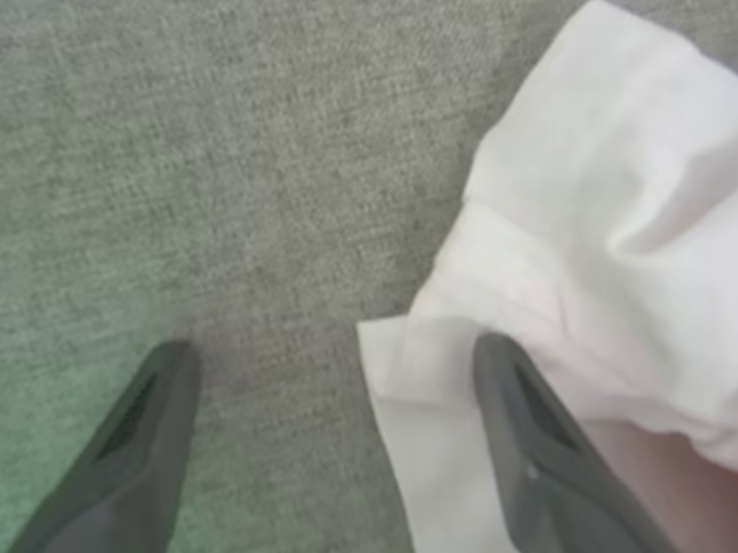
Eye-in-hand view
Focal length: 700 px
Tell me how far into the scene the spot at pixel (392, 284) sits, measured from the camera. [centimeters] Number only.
10.6
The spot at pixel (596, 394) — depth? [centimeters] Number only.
10.6
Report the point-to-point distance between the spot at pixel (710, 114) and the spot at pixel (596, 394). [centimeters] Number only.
4.5
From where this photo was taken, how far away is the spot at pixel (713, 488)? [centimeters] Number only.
11.7
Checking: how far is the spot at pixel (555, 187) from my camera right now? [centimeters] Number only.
10.4
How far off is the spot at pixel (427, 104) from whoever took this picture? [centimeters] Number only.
10.6
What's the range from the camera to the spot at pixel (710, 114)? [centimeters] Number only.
10.3
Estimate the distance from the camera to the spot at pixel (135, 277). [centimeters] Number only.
10.0
